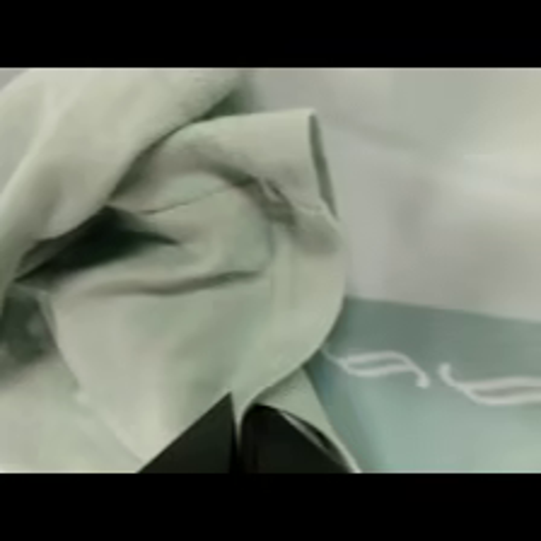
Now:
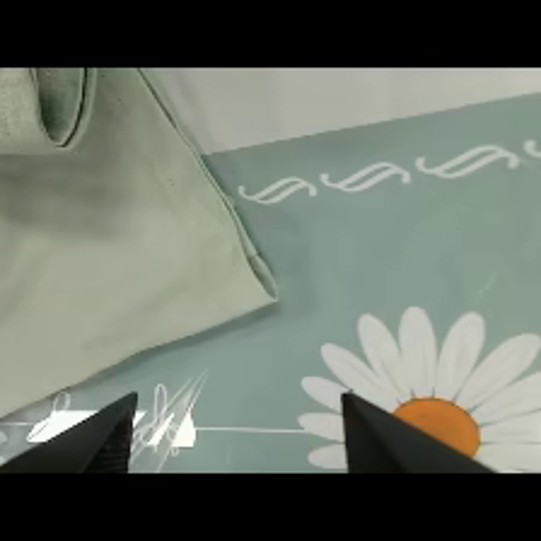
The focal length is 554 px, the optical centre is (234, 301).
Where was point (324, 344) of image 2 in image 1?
out of view
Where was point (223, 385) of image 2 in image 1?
out of view
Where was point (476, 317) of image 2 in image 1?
out of view
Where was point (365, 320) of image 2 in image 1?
out of view
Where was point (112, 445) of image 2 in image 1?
on the gripper
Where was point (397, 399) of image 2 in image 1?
out of view
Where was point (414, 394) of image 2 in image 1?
out of view
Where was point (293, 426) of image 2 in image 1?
out of view
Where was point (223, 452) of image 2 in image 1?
out of view
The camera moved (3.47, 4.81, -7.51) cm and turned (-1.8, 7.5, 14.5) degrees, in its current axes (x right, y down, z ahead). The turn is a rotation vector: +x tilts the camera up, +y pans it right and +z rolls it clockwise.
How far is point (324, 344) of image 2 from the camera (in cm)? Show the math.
Same point in image 1: out of view, so can't triangulate
Depth ~ 24.6 cm
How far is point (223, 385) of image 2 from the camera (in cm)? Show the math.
Same point in image 1: out of view, so can't triangulate
Depth ~ 27.4 cm
